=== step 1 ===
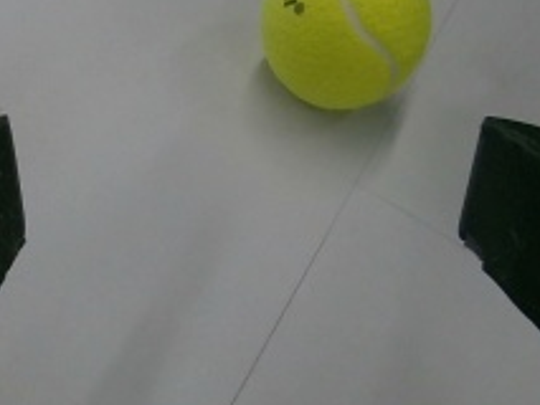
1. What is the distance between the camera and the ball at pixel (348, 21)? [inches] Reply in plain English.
I'd estimate 7.7 in.
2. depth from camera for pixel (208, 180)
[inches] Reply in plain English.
Estimated at 8.3 in.
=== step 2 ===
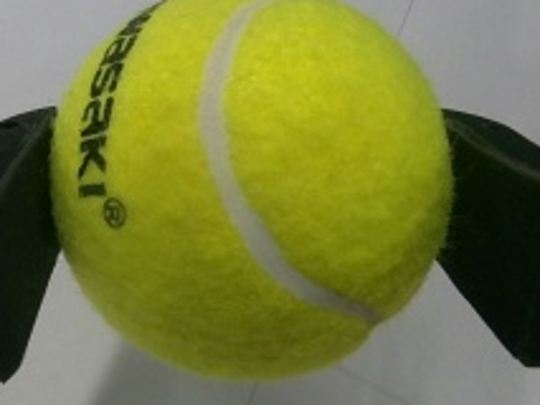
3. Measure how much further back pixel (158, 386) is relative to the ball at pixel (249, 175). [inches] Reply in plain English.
The gap is 3.2 in.
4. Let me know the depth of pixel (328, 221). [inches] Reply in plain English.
Close to 3.0 in.
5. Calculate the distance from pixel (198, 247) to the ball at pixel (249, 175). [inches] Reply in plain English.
The distance is about 0.5 in.
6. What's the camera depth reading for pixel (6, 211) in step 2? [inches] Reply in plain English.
Maybe 3.0 in.
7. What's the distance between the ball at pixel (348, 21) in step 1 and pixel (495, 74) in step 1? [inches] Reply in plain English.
About 5.0 in.
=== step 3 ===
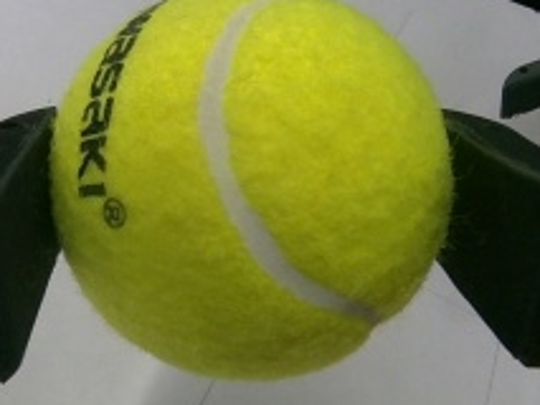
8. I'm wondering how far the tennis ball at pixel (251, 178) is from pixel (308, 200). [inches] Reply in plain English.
The distance is about 0.3 in.
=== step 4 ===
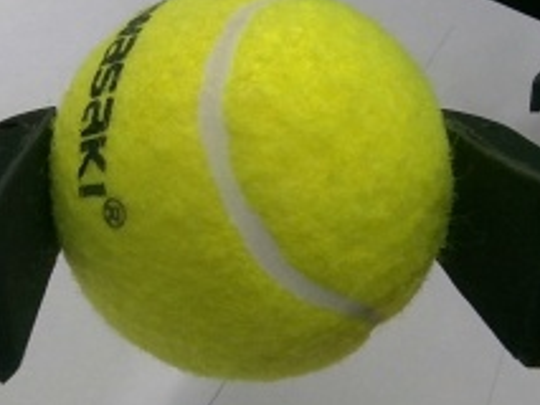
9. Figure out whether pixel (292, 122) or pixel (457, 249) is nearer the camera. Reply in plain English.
Pixel (292, 122), by the look of it.
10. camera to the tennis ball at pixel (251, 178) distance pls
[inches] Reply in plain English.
2.9 in, roughly.
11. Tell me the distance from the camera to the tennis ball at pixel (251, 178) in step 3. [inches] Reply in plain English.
Maybe 2.9 in.
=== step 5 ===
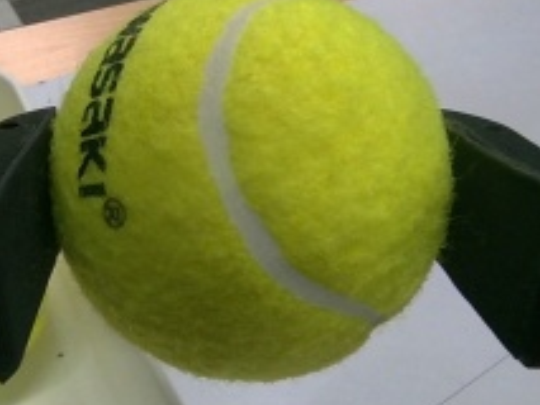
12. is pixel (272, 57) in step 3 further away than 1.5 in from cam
yes
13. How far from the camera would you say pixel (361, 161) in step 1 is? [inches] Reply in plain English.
About 9.4 in.
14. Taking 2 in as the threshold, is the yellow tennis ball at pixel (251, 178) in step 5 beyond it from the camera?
yes
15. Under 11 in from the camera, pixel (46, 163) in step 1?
yes
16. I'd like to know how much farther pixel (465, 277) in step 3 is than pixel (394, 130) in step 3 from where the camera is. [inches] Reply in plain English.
About 0.8 in.
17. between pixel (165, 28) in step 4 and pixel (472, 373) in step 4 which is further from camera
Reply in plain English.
It would be pixel (472, 373) in step 4.
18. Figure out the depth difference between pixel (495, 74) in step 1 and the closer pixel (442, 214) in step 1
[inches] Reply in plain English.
Roughly 2.2 in farther from the camera.
